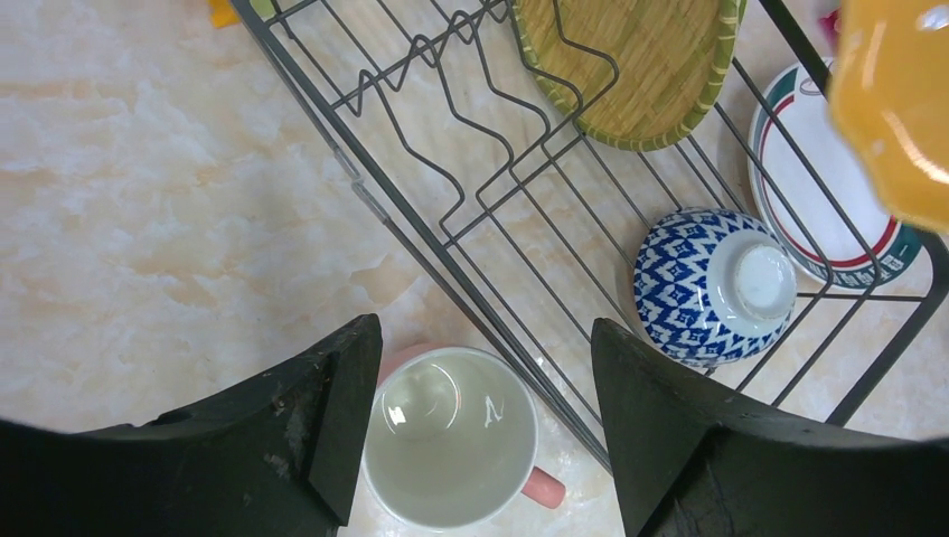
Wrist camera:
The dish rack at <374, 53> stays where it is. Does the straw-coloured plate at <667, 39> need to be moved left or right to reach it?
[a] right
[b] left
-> [b] left
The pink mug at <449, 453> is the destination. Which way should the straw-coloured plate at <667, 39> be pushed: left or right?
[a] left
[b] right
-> [a] left
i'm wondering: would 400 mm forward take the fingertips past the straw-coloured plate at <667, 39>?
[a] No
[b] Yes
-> [b] Yes
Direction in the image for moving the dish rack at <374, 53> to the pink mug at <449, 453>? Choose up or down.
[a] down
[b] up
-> [a] down
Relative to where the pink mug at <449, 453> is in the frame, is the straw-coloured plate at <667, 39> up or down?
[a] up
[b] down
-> [a] up
